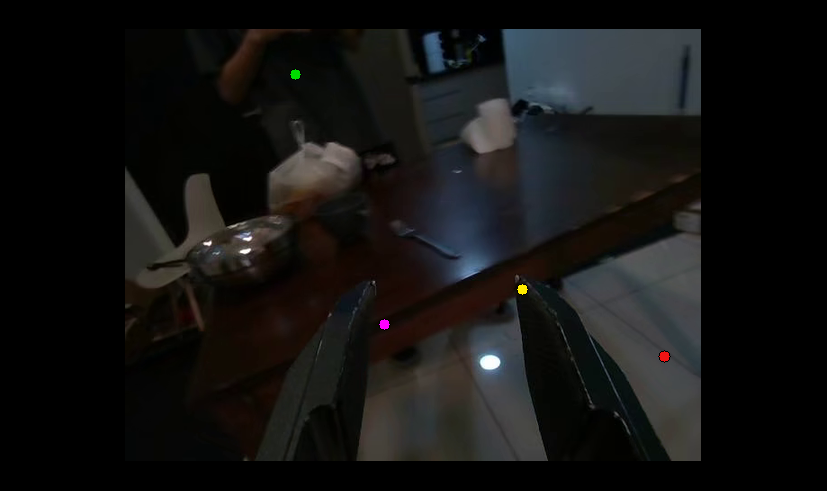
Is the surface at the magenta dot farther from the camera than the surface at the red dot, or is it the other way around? surface at the red dot
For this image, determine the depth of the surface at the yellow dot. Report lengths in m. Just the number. 0.107
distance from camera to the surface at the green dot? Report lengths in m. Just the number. 0.946
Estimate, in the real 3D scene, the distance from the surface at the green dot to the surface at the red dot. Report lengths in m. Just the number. 1.276
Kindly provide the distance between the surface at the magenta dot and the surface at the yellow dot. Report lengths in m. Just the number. 0.292
